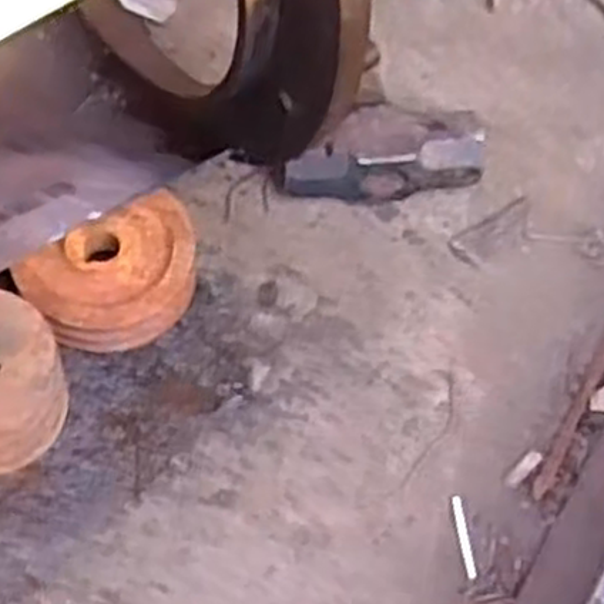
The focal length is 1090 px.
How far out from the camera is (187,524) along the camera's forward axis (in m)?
0.650

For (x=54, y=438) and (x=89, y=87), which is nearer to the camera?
(x=54, y=438)

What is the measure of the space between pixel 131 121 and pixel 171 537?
29.2 cm

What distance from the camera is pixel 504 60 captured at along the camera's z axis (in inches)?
33.03

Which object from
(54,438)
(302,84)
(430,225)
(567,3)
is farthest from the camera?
(567,3)

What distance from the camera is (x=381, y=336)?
0.717 meters

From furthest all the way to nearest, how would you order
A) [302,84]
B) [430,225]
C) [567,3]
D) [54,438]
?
1. [567,3]
2. [430,225]
3. [54,438]
4. [302,84]

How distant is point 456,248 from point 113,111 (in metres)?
0.256

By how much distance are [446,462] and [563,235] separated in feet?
0.637

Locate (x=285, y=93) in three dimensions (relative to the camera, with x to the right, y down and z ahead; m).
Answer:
(-0.009, -0.113, 0.605)

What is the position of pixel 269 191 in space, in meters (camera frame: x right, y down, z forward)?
(-0.023, -0.076, 0.765)

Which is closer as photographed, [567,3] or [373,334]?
[373,334]

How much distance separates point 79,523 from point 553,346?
33.0 cm

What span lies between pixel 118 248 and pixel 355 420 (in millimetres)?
186

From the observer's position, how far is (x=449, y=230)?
76.4cm

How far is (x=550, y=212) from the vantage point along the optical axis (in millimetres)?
778

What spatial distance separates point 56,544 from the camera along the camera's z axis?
62.9cm

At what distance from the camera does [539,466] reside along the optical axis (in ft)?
2.218

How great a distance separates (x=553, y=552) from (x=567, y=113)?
340 millimetres

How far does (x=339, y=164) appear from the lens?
73.0 cm

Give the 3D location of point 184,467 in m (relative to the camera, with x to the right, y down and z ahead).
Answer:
(-0.072, 0.102, 0.660)

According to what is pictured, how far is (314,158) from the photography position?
72.6cm

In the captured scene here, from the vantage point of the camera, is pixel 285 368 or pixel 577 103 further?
pixel 577 103
